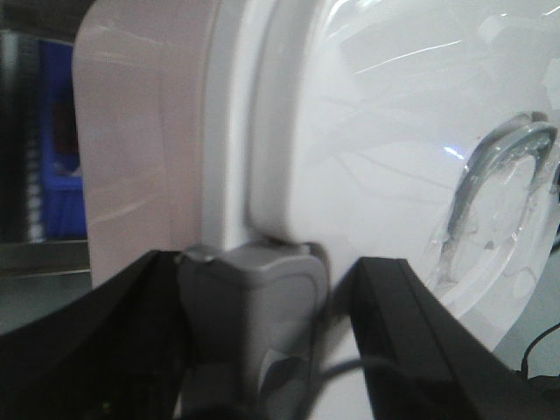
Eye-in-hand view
Query: camera distance: the grey clip at (255, 276) less than point (444, 45)?
A. Yes
B. No
Result: A
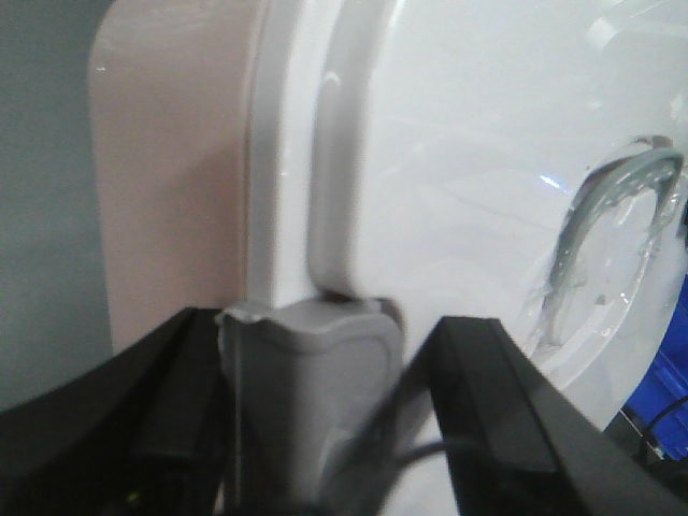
Query: camera distance: the grey latch at (321, 344) less than point (569, 462)?
A. No
B. Yes
Result: A
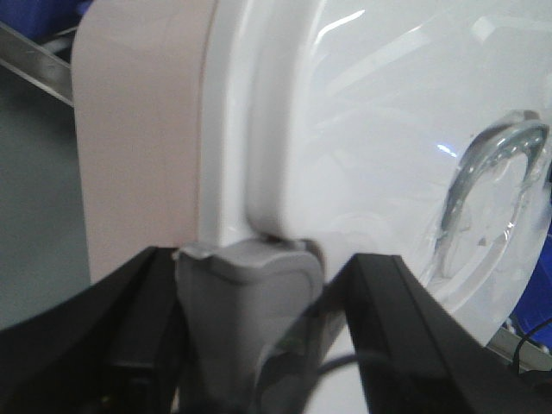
Query: camera distance: point (40, 354) less than the grey latch at (249, 285)?
A. Yes
B. No
Result: A
